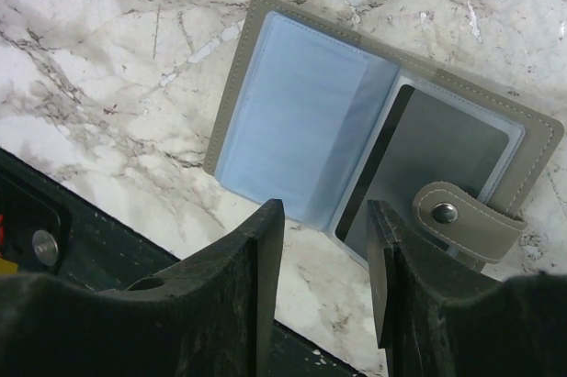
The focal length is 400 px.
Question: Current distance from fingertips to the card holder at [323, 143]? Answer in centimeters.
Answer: 5.4

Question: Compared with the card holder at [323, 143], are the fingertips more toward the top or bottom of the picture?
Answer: bottom

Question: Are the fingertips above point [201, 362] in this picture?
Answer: yes

